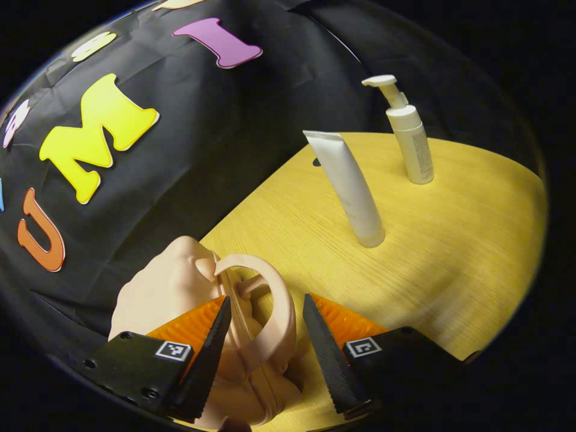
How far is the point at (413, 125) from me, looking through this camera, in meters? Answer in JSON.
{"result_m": 0.178}
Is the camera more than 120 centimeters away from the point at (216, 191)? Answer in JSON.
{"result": false}
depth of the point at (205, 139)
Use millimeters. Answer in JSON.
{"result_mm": 428}
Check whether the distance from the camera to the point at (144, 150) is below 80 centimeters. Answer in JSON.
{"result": true}
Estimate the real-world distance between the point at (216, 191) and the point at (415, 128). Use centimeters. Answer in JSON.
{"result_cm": 48.9}
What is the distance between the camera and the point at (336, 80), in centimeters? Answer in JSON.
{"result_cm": 46.0}
